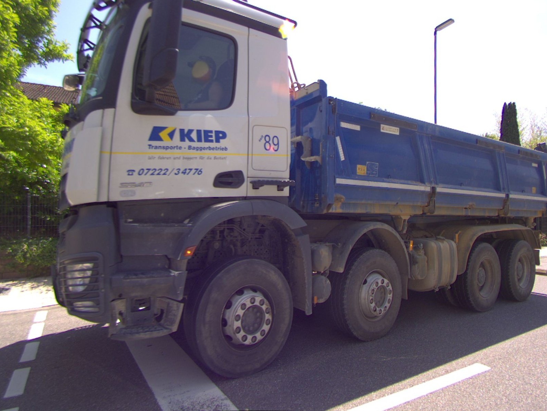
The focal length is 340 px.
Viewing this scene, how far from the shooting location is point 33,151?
6.24m

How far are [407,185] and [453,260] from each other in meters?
1.52

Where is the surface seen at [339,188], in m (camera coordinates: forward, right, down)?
(4.03, 0.77, -0.19)

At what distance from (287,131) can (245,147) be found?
0.52m

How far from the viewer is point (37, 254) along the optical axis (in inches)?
255

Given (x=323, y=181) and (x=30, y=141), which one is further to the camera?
(x=30, y=141)

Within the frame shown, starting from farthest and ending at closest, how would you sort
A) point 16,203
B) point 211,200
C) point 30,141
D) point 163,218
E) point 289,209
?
point 16,203 → point 30,141 → point 289,209 → point 211,200 → point 163,218

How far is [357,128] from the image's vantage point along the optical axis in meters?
3.78

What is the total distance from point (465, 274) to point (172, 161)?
15.4 feet

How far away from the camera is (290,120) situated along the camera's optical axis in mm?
3411

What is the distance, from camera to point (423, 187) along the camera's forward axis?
15.1 feet

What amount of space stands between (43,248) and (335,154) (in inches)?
239

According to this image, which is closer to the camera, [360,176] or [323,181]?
[360,176]

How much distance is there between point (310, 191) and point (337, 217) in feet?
4.98

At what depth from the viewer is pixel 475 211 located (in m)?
5.50

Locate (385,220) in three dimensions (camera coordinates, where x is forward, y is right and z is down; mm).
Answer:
(5117, 1667, 215)

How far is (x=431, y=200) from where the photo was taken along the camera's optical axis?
4.66 m

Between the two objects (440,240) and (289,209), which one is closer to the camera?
(289,209)

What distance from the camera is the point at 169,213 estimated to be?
2762 millimetres

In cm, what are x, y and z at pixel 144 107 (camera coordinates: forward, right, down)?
(294, -115, -83)

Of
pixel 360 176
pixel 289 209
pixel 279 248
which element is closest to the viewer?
pixel 289 209

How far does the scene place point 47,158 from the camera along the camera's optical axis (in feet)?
23.7

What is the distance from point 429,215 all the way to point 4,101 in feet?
28.3
